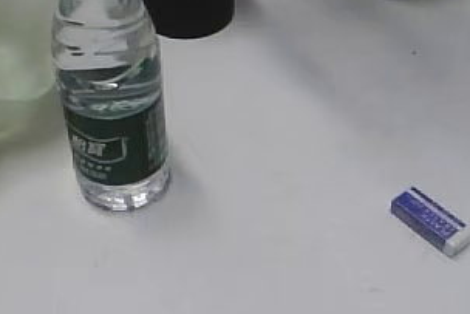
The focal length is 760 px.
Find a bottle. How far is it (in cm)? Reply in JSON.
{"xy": [104, 37], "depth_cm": 39.1}
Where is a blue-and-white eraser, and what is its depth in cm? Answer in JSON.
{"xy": [413, 208], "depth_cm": 46.7}
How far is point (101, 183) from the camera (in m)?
0.455
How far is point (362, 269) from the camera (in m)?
0.449
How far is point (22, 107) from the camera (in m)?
0.472
